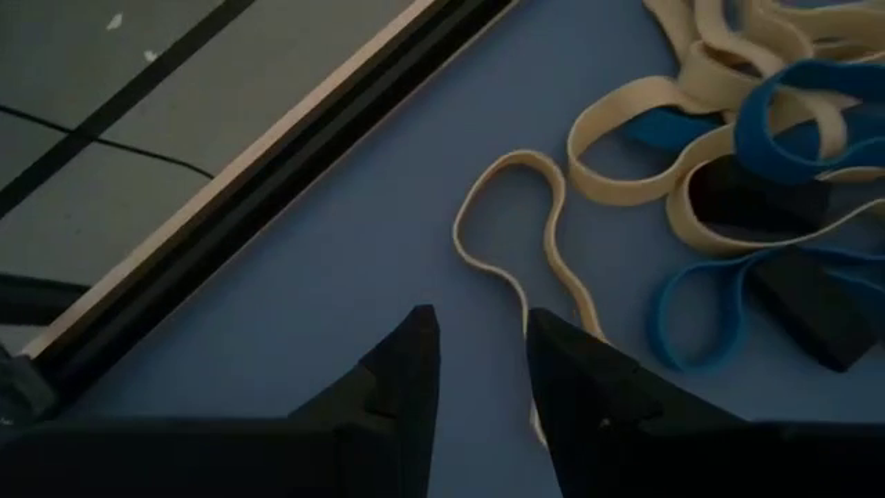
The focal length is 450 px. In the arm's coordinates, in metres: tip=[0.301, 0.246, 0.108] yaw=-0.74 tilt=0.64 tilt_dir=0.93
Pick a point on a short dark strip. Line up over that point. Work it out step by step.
Short dark strip: pixel (75, 360)
Where the gripper would land: (485, 358)
Gap right in the image ≈ -0.197 m
Gap up in the image ≈ 0.000 m
Image right, in the arm's axes = (cos(yaw), sin(yaw)) = (cos(-0.74), sin(-0.74)) = (0.738, -0.674)
Image up, in the arm's axes = (-sin(yaw), cos(yaw)) = (0.674, 0.738)
Move = gap right · image right + gap up · image up = -0.197 · (0.738, -0.674) + 0.000 · (0.674, 0.738) = (-0.145, 0.133) m
Goal = tip + move = (0.301, 0.246) + (-0.145, 0.133) = (0.156, 0.379) m
Length of the move = √((-0.145)² + 0.133²) = 0.197 m
Lined up already (within 0.02 m)? 0.197 ≥ 0.02, so no
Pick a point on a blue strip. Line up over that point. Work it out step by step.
Blue strip: pixel (837, 257)
Where the gripper would land: (485, 358)
Gap right in the image ≈ 0.155 m
Gap up in the image ≈ 0.040 m
Image right, in the arm's axes = (cos(yaw), sin(yaw)) = (cos(-0.74), sin(-0.74)) = (0.738, -0.674)
Image up, in the arm's axes = (-sin(yaw), cos(yaw)) = (0.674, 0.738)
Move = gap right · image right + gap up · image up = 0.155 · (0.738, -0.674) + 0.040 · (0.674, 0.738) = (0.141, -0.075) m
Goal = tip + move = (0.301, 0.246) + (0.141, -0.075) = (0.442, 0.171) m
Length of the move = √(0.141² + (-0.075)²) = 0.160 m
Lined up already (within 0.02 m)? 0.160 ≥ 0.02, so no
